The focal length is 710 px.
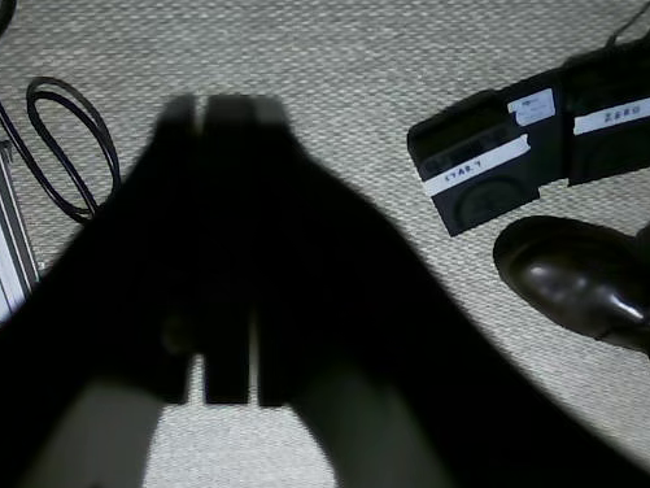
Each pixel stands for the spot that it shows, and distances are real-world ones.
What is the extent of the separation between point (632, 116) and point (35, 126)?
0.534m

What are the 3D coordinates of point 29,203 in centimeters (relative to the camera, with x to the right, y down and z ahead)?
(-27.8, -3.8, 64.0)

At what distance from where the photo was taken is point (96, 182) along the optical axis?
25.24 inches

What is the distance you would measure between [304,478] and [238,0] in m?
0.644

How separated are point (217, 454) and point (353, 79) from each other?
52.5 cm

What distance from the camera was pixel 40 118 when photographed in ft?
1.949

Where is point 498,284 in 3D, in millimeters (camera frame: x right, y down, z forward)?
(183, 42, 800)

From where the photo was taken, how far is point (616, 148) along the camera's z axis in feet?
2.257

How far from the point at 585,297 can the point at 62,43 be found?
551 mm

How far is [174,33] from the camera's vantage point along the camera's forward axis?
1.876ft

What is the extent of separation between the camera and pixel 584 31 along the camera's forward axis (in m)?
0.649

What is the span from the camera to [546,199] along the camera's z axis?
2.365 ft

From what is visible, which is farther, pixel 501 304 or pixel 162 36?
pixel 501 304

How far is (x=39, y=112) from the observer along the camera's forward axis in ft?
1.937

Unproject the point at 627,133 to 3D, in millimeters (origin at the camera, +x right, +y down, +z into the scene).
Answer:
(272, -103, 679)

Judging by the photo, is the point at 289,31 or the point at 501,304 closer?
the point at 289,31

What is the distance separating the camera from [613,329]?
0.774 m

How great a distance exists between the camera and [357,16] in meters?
0.596

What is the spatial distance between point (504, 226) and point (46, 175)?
1.489 ft
